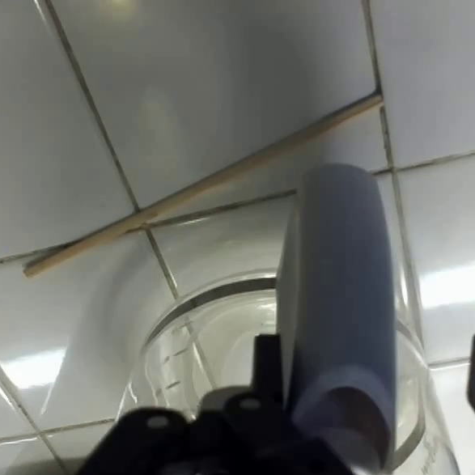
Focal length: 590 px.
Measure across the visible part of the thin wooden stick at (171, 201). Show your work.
Physical span ≈ 18.1 cm
Endpoints: (25, 275), (381, 97)
Span in the image = √((381 - 25)² + (275 - 97)²) = 398 px
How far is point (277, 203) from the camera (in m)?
0.26
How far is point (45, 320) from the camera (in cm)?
30.0
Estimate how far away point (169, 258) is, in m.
0.28
